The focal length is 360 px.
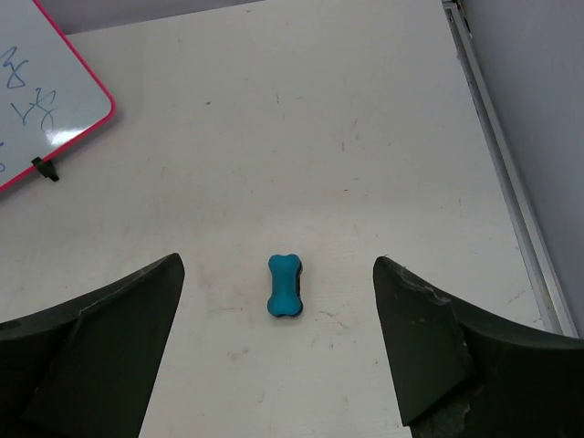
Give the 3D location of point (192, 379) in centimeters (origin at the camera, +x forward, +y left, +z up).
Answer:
(41.6, 11.7, -18.1)

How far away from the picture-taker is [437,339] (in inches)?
3.42

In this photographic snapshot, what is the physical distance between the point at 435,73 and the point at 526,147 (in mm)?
167

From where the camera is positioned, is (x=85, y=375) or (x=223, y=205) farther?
(x=223, y=205)

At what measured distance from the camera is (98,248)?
19.57 inches

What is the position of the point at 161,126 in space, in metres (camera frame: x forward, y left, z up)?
(0.562, 0.207, 0.155)

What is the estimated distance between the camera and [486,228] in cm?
43.0

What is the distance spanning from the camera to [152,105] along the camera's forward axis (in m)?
0.58

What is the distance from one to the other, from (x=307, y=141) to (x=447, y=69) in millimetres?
236

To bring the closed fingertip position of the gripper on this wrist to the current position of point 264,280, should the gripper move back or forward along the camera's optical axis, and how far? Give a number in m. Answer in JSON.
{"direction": "forward", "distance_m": 0.297}

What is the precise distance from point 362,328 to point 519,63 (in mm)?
391

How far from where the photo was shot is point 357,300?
0.42 meters

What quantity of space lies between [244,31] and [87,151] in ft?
1.08

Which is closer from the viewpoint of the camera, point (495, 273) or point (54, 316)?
point (54, 316)

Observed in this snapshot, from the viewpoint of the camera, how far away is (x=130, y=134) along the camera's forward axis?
564mm

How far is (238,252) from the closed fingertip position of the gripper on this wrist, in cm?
32.3

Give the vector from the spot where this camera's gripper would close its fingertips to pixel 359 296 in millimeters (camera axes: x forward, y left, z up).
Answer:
(274, -86, -68)

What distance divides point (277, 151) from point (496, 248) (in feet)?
1.01

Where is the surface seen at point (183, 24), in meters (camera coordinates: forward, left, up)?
(0.641, 0.196, 0.363)

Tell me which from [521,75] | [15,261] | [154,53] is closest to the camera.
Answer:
[521,75]

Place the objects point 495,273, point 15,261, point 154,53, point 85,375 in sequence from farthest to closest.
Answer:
point 154,53 → point 15,261 → point 495,273 → point 85,375

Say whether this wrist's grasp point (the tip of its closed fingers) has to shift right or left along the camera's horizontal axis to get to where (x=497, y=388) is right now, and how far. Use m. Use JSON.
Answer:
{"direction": "right", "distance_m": 0.042}

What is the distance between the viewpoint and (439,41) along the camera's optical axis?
545 millimetres

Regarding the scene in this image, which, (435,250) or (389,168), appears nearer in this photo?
(435,250)

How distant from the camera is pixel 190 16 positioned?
0.65 meters

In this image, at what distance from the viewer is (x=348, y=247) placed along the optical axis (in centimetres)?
44.7

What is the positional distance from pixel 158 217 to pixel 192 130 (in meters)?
0.15
